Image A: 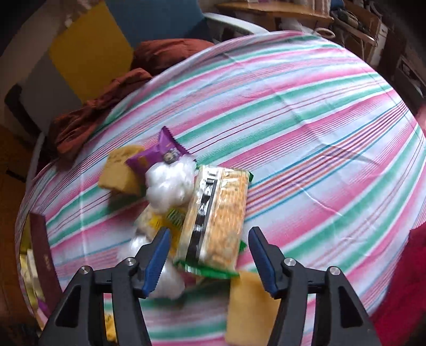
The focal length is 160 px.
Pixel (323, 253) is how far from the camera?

~12.6 cm

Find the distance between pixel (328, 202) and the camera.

~14.1 cm

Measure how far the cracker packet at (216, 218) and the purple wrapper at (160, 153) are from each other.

~9.2 cm

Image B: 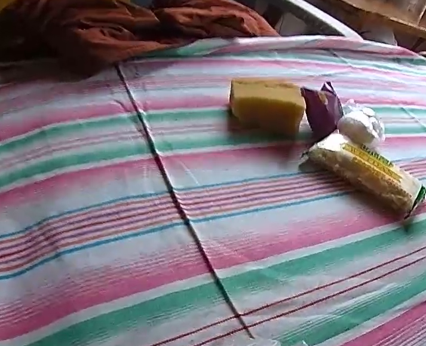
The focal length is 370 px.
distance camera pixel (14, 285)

~18.3 cm

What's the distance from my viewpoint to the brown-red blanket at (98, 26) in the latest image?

~37.7 cm

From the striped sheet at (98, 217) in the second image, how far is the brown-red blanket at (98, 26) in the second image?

~25.3 cm

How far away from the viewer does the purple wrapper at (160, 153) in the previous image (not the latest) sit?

~16.8 cm

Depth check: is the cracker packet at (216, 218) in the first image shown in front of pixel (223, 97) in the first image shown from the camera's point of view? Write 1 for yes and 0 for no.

1

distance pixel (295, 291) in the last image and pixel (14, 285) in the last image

~16.6 cm

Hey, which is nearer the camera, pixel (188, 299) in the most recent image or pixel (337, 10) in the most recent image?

pixel (188, 299) in the most recent image

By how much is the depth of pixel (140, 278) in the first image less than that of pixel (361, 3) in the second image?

95.7 cm

